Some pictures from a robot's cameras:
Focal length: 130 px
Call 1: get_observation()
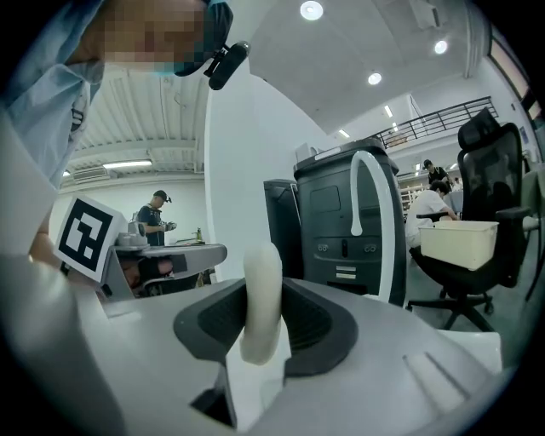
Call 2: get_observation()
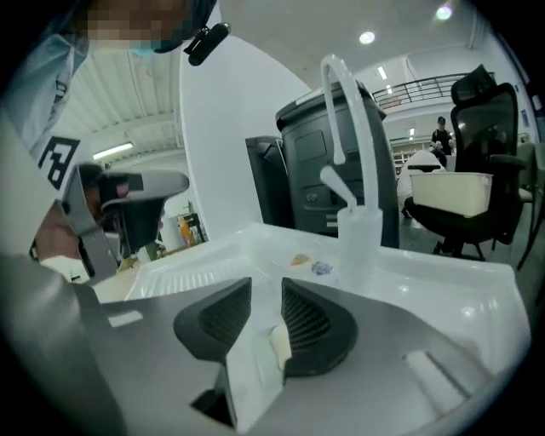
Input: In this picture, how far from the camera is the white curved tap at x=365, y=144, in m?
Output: 0.104 meters
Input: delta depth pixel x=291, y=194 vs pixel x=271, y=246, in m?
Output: 0.395 meters
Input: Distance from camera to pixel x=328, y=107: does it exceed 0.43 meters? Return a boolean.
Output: false
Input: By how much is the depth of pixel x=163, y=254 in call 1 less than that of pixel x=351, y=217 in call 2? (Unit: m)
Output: 0.028 meters
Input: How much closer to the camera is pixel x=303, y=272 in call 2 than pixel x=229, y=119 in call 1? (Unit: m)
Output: 0.271 meters
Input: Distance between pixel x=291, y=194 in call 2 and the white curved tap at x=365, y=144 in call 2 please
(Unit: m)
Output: 0.662 meters
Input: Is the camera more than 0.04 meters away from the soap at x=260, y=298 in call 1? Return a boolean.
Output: true
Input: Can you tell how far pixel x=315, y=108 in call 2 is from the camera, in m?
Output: 0.471 meters
